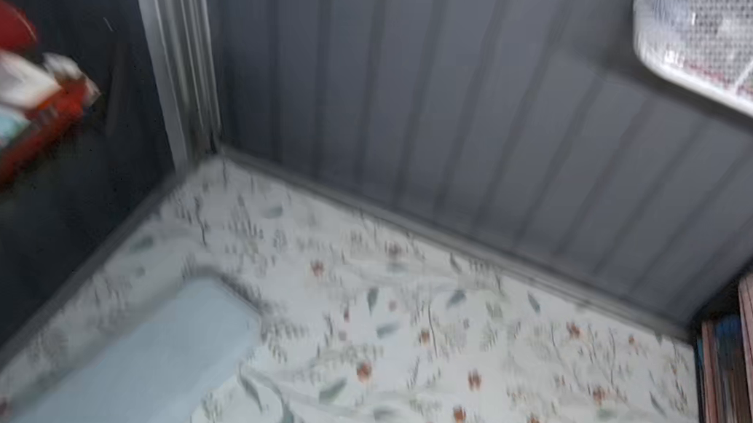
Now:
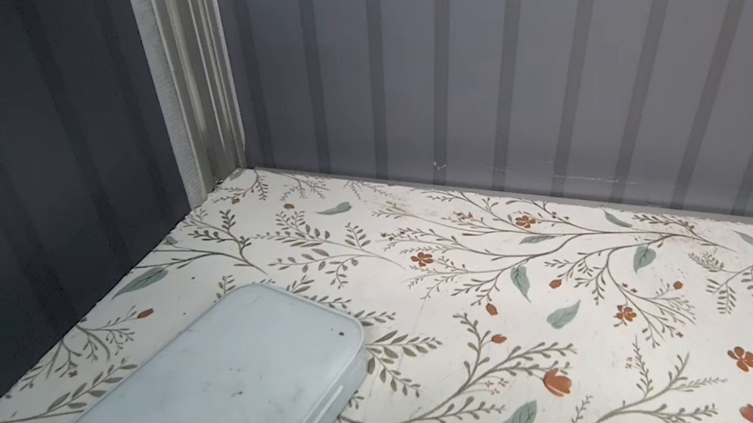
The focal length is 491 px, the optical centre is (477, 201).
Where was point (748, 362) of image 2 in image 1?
[476, 383]
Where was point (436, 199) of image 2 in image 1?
[342, 218]
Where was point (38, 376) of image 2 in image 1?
[78, 301]
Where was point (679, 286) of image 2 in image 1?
[466, 324]
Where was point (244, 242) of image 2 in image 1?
[206, 228]
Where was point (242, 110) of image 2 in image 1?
[221, 107]
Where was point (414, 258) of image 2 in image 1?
[312, 266]
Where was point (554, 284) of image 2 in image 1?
[391, 306]
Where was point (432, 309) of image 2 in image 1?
[311, 307]
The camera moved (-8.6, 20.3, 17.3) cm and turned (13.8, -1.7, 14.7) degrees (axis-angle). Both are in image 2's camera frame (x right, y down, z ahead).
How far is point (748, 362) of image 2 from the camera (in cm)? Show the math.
Same point in image 1: (476, 383)
Lens distortion: small, but non-square pixels can throw off triangulation
Depth ≈ 29.0 cm
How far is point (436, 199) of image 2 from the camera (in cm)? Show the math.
Same point in image 1: (342, 218)
Lens distortion: small
Corrected for the turn = (342, 218) rotated by (-13.8, 1.7, -14.7) degrees = (376, 372)
Disparity in y = 372 - 199 = 173 px
Pixels from centre = 372 - 201 = 171 px
Depth = (focal length · move down - pixels from centre · move ahead) / disparity = (491 · 20.3 - 171 · 17.3) / 173 = (9967.3 - 2958.3) / 173 = 7009 / 173 = 40.5 cm
